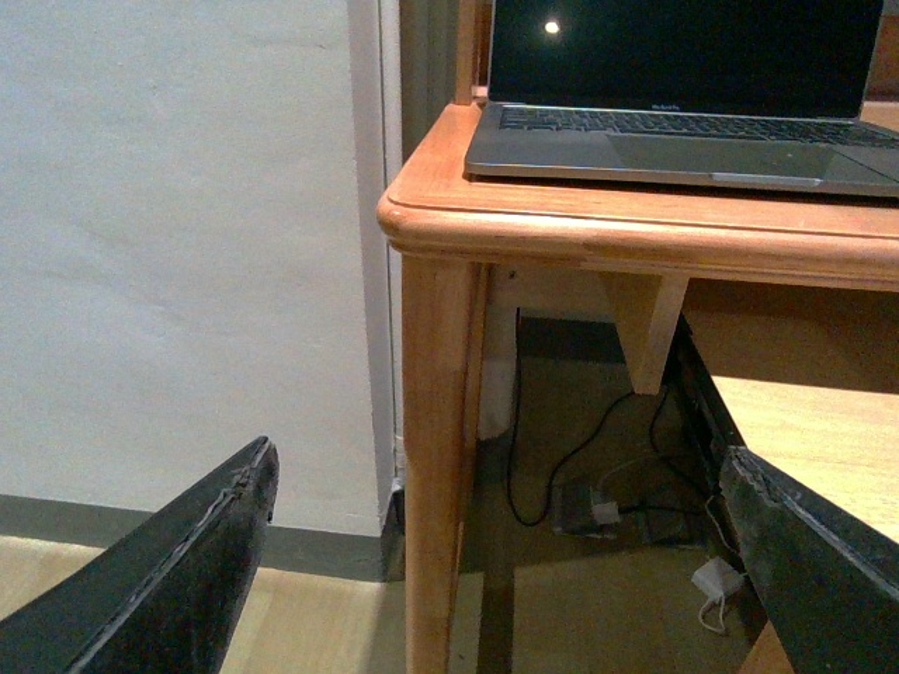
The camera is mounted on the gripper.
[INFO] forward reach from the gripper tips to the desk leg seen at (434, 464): 209 mm
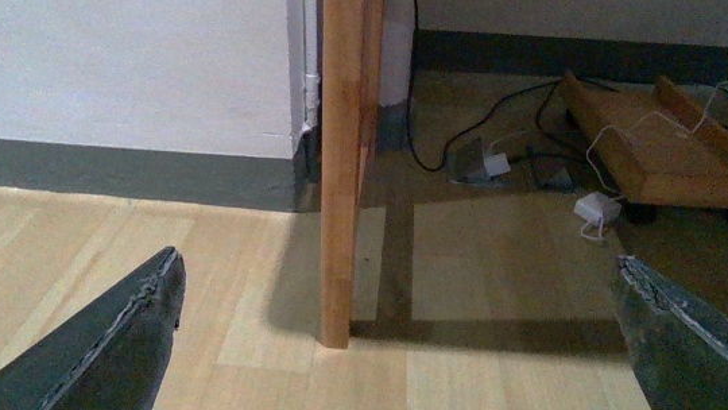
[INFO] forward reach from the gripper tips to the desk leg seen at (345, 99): 383 mm
